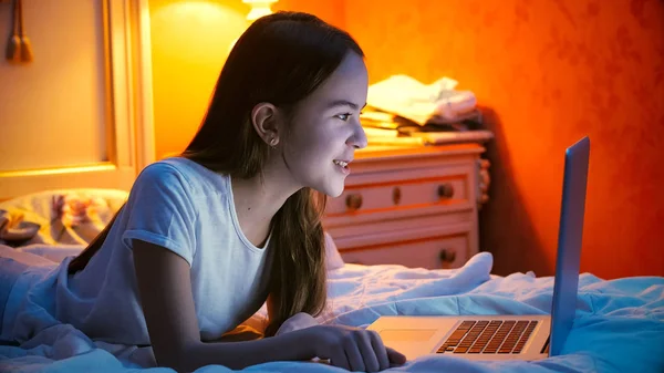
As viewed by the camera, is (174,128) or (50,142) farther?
(174,128)

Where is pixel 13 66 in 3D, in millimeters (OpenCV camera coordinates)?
(-938, -352, 2611)

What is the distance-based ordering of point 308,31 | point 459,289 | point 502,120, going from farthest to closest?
point 502,120 → point 459,289 → point 308,31

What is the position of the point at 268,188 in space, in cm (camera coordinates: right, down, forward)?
(-9, 0, 130)

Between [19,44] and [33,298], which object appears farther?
[19,44]

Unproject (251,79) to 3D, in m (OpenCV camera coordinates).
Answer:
(-0.11, -0.15, 1.25)

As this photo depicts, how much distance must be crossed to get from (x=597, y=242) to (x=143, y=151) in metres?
1.44

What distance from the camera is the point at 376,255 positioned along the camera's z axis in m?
2.80

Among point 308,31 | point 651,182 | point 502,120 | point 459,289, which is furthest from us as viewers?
point 502,120

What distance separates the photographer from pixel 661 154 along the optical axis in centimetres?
252

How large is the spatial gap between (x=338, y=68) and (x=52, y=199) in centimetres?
131

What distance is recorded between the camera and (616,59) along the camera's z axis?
8.54 feet

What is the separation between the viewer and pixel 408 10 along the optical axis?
3324 millimetres

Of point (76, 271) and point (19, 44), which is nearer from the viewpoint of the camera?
point (76, 271)

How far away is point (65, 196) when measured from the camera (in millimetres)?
2312

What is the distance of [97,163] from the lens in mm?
2752

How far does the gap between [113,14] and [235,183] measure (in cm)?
164

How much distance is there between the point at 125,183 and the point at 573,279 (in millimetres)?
1847

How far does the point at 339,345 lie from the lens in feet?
3.38

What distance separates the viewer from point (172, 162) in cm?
122

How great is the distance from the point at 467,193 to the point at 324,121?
5.89ft

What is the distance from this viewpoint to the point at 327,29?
130cm

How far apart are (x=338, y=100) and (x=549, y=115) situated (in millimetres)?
1736
